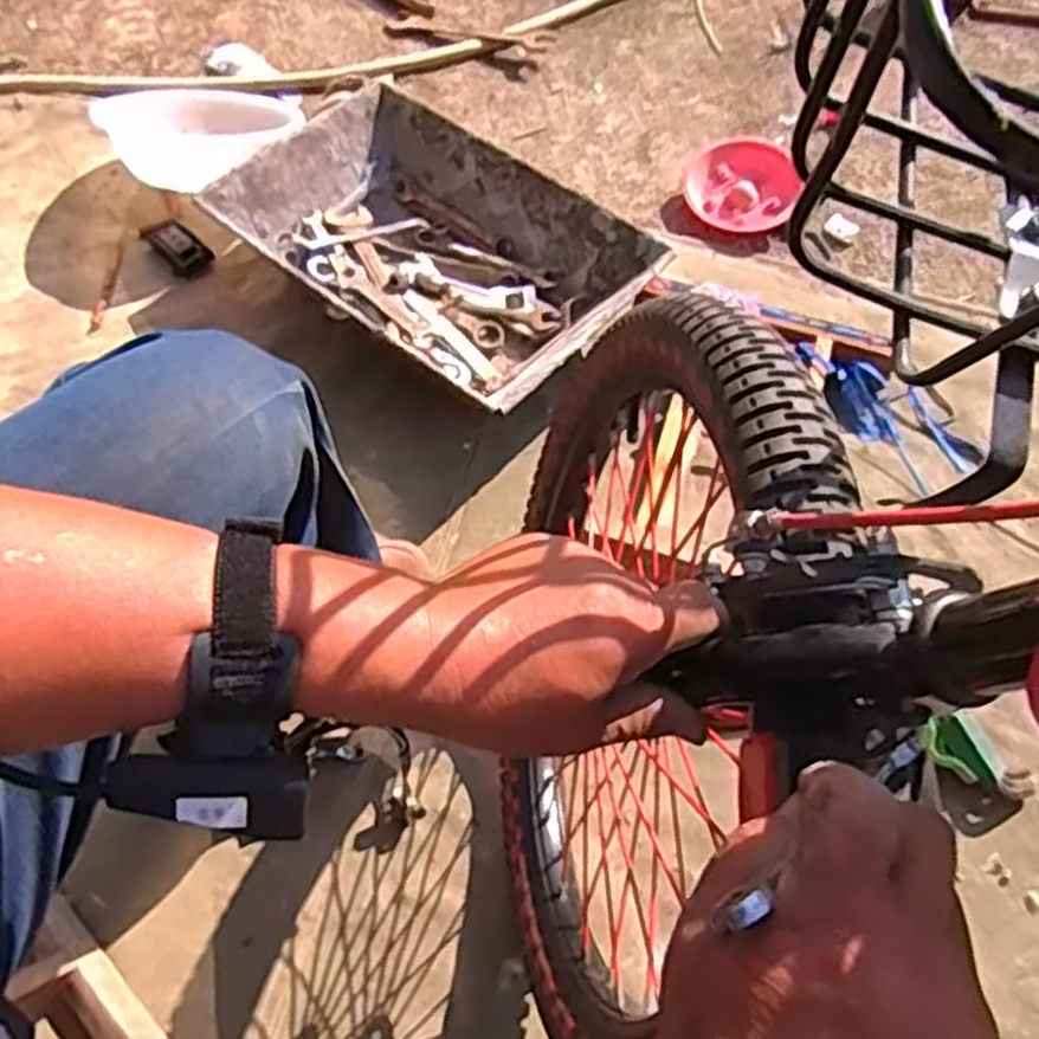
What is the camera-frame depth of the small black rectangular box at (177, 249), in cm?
117.1
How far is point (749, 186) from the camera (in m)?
1.232
